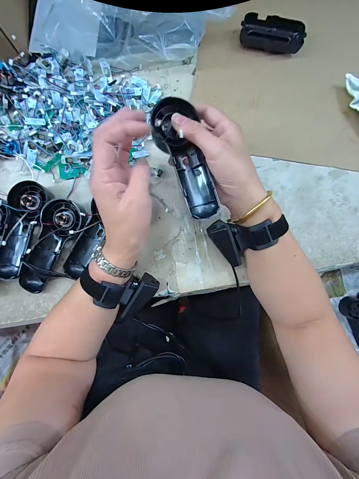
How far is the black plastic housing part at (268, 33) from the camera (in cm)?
38.8
